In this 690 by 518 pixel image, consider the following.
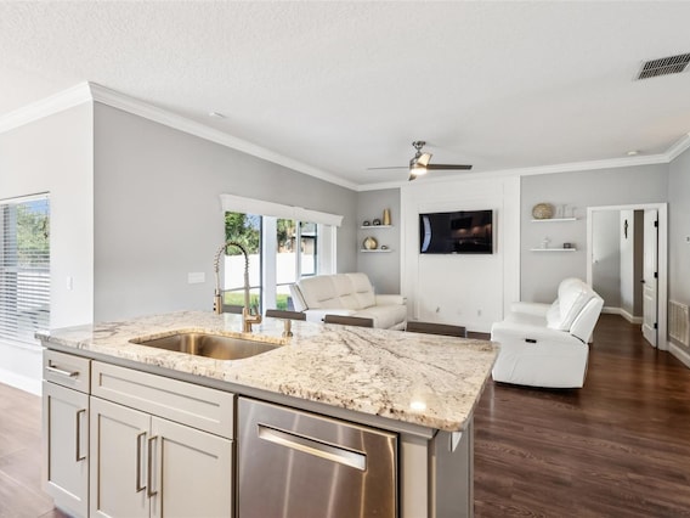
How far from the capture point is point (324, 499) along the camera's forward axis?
3.61 feet

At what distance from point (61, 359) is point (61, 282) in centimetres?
188

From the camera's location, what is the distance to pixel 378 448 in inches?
39.9

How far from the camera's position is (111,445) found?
161cm

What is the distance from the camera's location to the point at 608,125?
12.7 ft

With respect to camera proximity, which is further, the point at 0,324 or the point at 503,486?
the point at 0,324

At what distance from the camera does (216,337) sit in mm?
1981

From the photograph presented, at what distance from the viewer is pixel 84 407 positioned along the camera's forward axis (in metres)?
1.70

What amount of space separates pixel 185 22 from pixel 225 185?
7.30 feet

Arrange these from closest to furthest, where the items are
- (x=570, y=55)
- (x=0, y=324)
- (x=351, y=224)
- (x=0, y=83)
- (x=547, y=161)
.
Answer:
(x=570, y=55) → (x=0, y=83) → (x=0, y=324) → (x=547, y=161) → (x=351, y=224)

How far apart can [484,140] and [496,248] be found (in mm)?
2262

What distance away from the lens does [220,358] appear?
6.51ft

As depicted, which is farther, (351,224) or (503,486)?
(351,224)

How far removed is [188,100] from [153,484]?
300cm

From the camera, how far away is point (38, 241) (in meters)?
3.62

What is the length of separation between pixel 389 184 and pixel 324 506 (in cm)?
625

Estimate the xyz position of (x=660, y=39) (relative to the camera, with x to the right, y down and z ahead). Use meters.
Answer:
(1.99, -1.39, 2.31)

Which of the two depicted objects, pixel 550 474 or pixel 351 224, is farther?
pixel 351 224

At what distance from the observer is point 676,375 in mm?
3967

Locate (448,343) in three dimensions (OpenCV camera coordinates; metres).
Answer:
(0.49, 0.40, 1.73)

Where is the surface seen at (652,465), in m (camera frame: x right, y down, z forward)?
(1.93, 1.29, 2.29)

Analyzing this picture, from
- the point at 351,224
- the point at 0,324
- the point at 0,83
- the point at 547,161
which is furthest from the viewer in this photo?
the point at 351,224

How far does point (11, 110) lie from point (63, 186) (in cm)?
108
